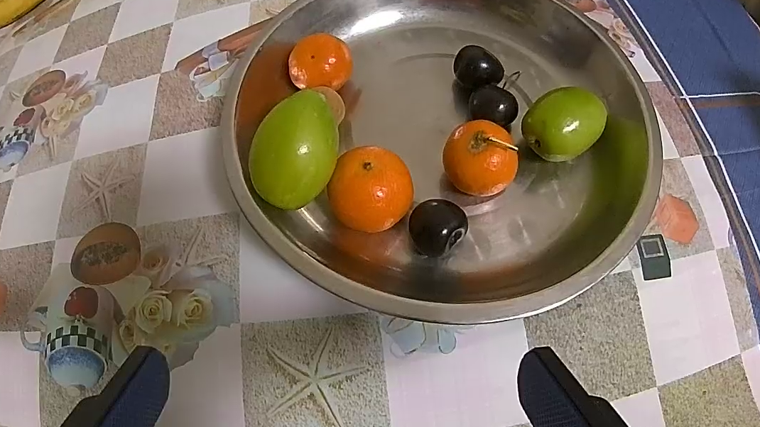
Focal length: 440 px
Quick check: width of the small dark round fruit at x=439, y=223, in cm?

I'd estimate 2.7 centimetres.

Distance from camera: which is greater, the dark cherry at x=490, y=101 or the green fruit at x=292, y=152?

The dark cherry is deeper.

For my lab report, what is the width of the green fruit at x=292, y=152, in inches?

That'd be about 1.5 inches.

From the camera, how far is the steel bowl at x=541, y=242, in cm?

Maybe 20.3 centimetres.

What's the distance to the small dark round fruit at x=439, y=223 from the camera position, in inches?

Depth: 7.6 inches.

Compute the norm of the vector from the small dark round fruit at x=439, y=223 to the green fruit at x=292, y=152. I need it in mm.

Around 72 millimetres.

